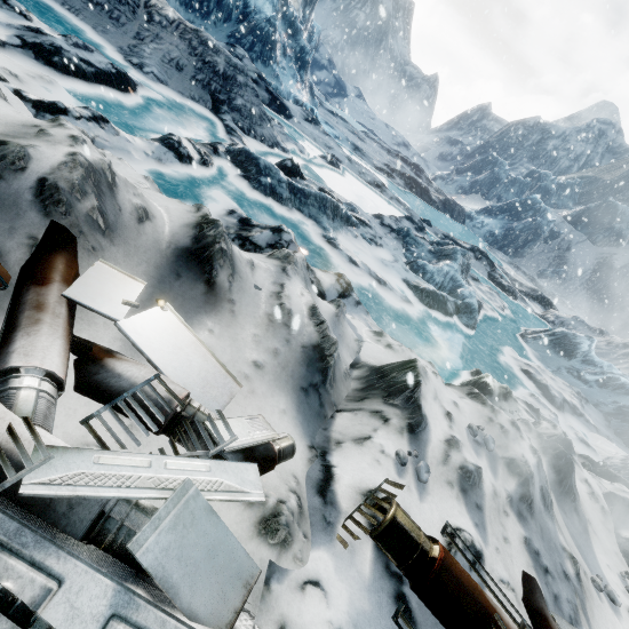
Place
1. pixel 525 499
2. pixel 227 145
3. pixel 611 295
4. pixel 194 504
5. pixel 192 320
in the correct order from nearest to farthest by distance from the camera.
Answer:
pixel 194 504
pixel 192 320
pixel 525 499
pixel 227 145
pixel 611 295

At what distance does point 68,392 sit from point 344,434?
6.70ft

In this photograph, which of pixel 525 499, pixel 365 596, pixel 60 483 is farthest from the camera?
pixel 525 499

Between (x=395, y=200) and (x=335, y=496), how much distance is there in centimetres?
1972

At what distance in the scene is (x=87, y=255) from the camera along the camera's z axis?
2.57 meters

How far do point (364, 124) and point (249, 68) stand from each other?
55357mm

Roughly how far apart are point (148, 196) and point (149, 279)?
1088 millimetres

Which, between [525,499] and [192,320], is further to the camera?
[525,499]

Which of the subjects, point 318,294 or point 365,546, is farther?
point 318,294

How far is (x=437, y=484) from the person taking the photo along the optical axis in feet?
9.50

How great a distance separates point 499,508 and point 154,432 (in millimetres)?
2853

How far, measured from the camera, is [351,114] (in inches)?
2673

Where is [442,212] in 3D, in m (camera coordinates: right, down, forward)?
(11.13, -8.92, 32.99)

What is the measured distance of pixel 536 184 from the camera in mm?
52644

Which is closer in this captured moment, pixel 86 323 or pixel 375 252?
pixel 86 323

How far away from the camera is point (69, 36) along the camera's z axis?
7567mm

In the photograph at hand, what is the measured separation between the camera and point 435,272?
11.5 meters

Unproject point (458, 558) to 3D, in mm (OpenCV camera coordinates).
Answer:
(963, 1649, 2444)

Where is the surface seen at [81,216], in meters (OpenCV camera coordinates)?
(-1.70, -0.71, 2.63)

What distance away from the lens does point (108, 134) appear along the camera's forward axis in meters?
5.94

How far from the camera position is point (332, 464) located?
2678 millimetres

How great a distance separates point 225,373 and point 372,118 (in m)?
78.7

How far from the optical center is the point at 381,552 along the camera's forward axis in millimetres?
2185
